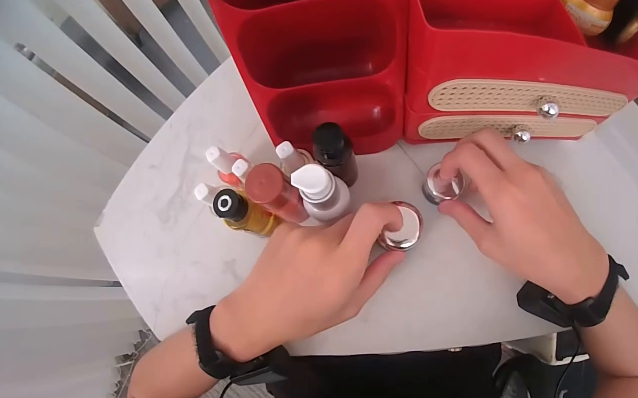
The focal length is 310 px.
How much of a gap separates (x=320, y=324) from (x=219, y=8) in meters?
0.23

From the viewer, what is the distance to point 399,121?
28.0 centimetres

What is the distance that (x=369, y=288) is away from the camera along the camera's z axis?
0.772 ft

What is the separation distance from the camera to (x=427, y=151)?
0.30 meters

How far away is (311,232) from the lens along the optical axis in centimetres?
22.3

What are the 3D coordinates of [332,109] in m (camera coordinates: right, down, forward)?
(0.012, -0.091, 0.303)

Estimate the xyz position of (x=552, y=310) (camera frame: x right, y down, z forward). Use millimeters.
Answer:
(207, 98, 204)

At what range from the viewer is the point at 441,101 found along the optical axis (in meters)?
0.21

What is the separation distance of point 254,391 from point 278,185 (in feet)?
3.61

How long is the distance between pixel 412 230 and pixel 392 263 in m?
0.03

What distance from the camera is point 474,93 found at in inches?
7.62

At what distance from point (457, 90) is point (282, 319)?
8.26 inches

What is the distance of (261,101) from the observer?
24.7 centimetres

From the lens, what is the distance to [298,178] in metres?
0.21

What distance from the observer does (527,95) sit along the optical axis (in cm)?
18.6

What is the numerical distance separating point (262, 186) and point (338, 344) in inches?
6.71

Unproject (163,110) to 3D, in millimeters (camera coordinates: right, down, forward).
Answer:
(-378, -215, 645)
